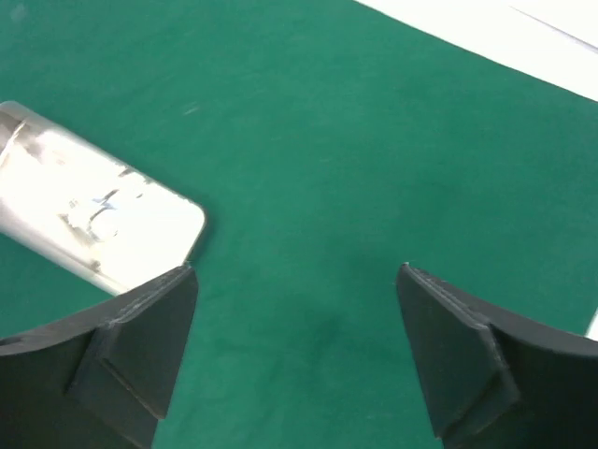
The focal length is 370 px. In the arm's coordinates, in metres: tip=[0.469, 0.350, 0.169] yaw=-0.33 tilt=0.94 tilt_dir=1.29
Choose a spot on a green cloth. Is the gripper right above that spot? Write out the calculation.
Green cloth: pixel (346, 145)
Spot straight below the gripper: (304, 258)
Gap right in the picture ~ 0.034 m
Gap up in the picture ~ 0.094 m
Picture right, in the arm's axes = (cos(yaw), sin(yaw)) = (cos(-0.33), sin(-0.33)) = (0.946, -0.324)
Picture up, in the arm's axes = (-sin(yaw), cos(yaw)) = (0.324, 0.946)
Move = gap right * picture right + gap up * picture up = 0.034 * (0.946, -0.324) + 0.094 * (0.324, 0.946) = (0.063, 0.078) m
Goal = tip + move = (0.469, 0.350) + (0.063, 0.078) = (0.532, 0.428) m
Distance to move = sqrt(0.063**2 + 0.078**2) = 0.100 m
Lined up (within 0.02 m)? 0.100 >= 0.02, so no
